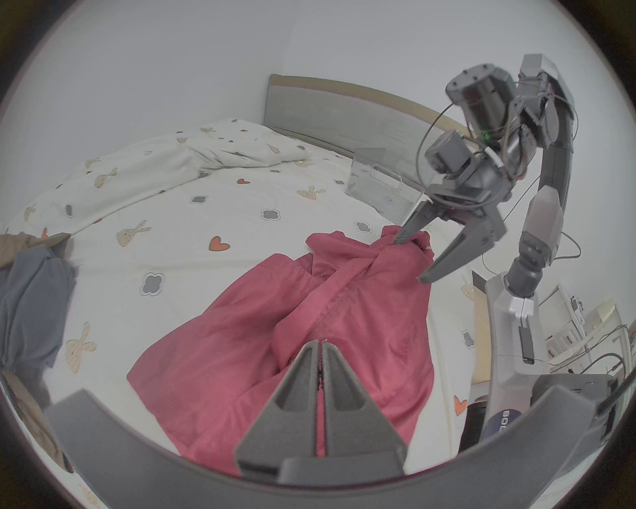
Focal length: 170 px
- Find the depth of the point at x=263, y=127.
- approx. 715 mm
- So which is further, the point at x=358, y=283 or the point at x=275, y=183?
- the point at x=275, y=183
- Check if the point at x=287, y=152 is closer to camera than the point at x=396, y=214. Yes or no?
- no
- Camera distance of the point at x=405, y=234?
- approx. 221 mm
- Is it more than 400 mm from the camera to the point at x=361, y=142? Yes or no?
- yes
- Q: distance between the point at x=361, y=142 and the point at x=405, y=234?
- approx. 879 mm
